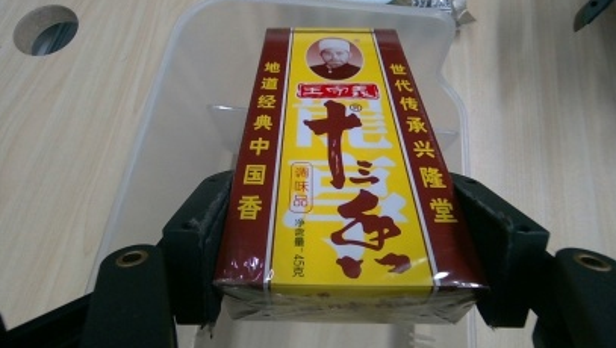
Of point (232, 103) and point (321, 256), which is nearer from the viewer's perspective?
point (321, 256)

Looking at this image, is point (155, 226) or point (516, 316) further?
point (155, 226)

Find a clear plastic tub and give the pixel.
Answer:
[176,88]

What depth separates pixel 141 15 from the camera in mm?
262

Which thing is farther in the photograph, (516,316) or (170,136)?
(170,136)

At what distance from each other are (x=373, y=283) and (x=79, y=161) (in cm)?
23.3

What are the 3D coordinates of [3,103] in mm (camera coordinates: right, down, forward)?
(-224, -52, 239)

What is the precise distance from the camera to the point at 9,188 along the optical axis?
218 millimetres

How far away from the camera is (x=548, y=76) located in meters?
0.243

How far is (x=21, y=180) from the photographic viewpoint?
22.0 centimetres

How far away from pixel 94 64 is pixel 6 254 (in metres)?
0.144

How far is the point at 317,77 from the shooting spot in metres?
0.115

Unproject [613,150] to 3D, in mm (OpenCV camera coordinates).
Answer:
(210, -16, 224)

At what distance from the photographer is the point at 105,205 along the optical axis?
8.43 inches

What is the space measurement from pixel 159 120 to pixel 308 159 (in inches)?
3.15

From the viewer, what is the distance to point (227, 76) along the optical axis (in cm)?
18.5

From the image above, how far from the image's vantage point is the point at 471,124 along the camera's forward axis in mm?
230

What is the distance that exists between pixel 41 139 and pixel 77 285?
10.8 centimetres
